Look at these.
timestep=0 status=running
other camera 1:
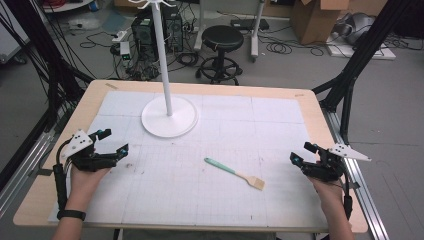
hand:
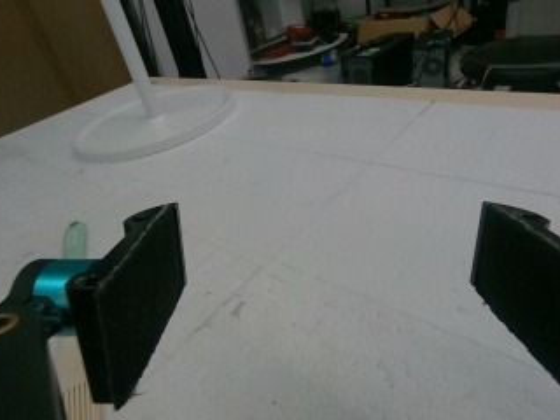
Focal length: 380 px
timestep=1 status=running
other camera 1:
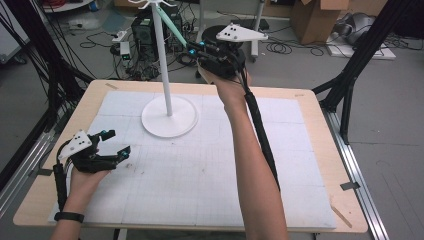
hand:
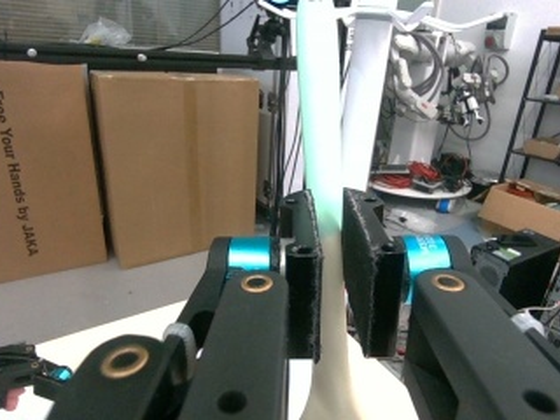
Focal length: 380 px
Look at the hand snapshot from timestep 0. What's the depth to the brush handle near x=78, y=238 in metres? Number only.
0.294
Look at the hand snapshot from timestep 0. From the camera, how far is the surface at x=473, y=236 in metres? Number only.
0.210
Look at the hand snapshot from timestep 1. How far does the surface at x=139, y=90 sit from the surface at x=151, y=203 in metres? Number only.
0.526
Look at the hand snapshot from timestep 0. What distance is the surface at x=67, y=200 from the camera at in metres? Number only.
0.365
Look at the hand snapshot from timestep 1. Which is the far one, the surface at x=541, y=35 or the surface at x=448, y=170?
surface at x=448, y=170
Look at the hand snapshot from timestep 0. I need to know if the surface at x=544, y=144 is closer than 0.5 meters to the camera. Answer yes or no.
Yes
